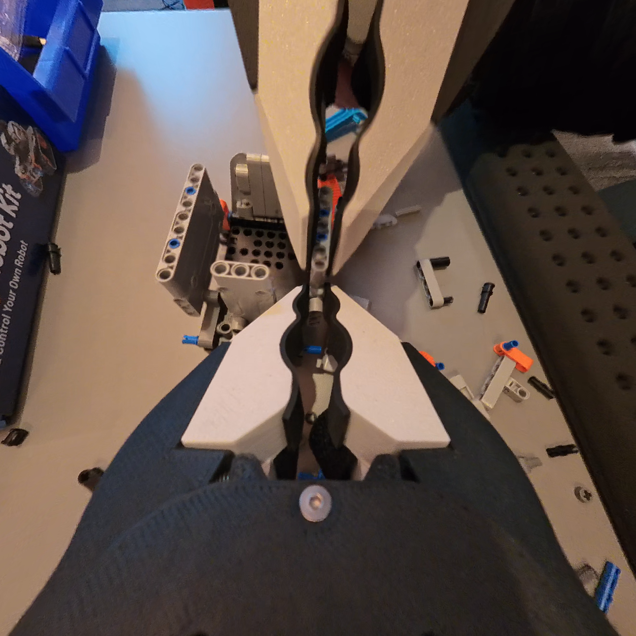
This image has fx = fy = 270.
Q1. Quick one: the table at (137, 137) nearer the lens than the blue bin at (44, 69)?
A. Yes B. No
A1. B. No

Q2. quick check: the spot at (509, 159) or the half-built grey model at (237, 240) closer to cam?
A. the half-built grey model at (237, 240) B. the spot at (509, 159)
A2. A. the half-built grey model at (237, 240)

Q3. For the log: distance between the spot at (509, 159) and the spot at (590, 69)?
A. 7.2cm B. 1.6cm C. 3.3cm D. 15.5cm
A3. A. 7.2cm

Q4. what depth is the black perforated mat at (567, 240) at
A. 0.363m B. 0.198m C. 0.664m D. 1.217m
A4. B. 0.198m

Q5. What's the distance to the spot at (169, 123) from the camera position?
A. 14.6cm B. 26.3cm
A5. B. 26.3cm

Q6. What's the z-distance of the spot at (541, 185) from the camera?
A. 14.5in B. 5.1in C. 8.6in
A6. C. 8.6in

